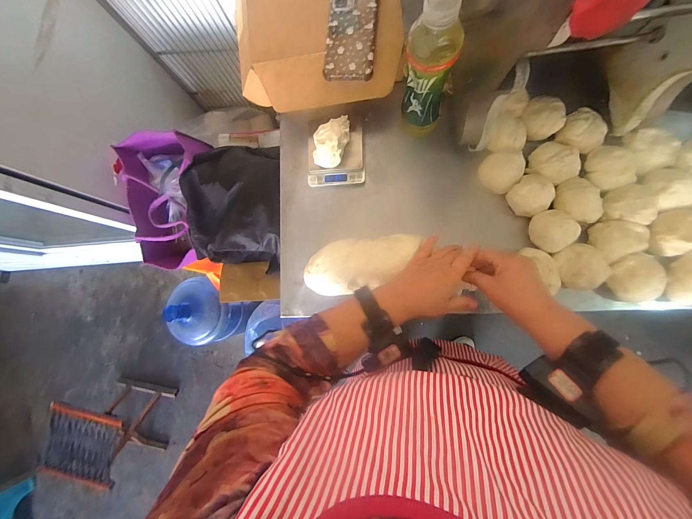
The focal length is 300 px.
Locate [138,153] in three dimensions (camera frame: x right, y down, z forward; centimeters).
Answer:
(-55.0, -28.1, 79.0)

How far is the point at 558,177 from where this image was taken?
46.9 cm

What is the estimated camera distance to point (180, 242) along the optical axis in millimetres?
839

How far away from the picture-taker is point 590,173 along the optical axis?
478 millimetres

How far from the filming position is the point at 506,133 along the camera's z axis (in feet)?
1.561

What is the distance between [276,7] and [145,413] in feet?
4.966

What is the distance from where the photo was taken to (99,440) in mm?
1077

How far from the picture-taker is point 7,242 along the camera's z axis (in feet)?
3.438

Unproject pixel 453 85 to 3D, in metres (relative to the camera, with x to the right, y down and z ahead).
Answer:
(0.187, -0.305, 0.521)

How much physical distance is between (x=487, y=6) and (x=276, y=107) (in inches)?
13.08

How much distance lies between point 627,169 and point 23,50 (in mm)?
1125

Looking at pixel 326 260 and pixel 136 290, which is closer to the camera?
pixel 326 260

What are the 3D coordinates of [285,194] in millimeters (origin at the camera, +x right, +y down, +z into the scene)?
(-114, -124, 565)

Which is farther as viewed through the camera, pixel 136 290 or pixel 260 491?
pixel 136 290

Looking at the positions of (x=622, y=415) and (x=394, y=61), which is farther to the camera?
(x=394, y=61)

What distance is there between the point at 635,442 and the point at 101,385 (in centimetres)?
188.4

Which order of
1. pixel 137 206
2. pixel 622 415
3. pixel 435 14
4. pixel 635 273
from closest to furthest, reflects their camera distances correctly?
1. pixel 622 415
2. pixel 435 14
3. pixel 635 273
4. pixel 137 206

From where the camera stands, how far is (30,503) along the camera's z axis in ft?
4.388

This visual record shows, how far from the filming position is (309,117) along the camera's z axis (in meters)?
0.568

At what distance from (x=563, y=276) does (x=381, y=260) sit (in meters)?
0.284

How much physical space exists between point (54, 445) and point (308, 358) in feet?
4.482

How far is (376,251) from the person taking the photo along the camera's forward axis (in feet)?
1.490

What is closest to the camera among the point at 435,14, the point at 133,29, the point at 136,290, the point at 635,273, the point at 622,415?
the point at 622,415
